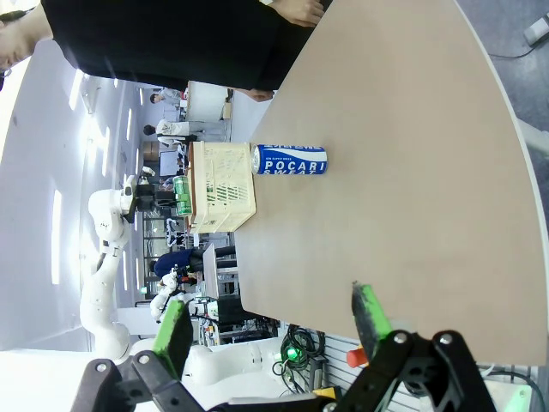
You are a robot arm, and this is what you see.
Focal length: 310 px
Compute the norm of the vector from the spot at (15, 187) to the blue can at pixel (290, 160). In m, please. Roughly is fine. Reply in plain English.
distance from the spot at (15, 187) to the blue can at pixel (290, 160) is roughly 3.0m
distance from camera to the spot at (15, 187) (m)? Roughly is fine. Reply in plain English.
In camera coordinates, the spot at (15, 187) has a depth of 2.2m.
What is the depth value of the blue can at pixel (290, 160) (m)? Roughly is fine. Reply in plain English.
In camera coordinates, the blue can at pixel (290, 160) has a depth of 0.5m.
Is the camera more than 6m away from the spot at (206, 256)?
No.
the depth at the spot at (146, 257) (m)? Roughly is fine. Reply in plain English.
From where the picture was taken, the spot at (146, 257) is about 5.5m away.
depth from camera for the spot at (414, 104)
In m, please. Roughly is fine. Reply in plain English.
The depth of the spot at (414, 104) is 0.4m.
